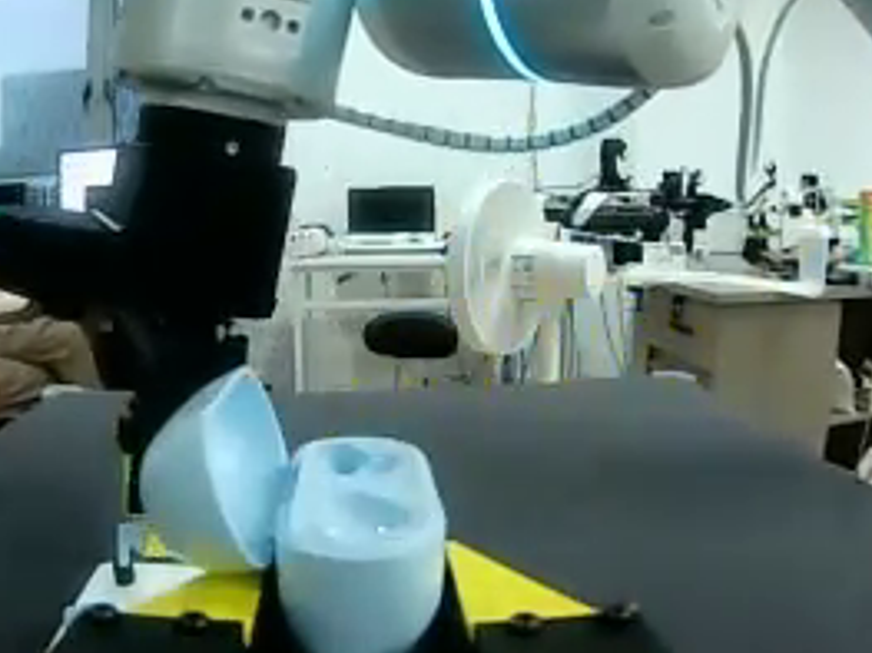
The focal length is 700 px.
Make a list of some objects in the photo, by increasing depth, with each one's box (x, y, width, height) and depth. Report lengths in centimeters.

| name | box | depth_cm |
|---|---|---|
| white electric fan | [444, 179, 163, 202] | 121.2 |
| black stool | [361, 312, 97, 76] | 205.2 |
| black computer monitor | [348, 186, 86, 49] | 253.1 |

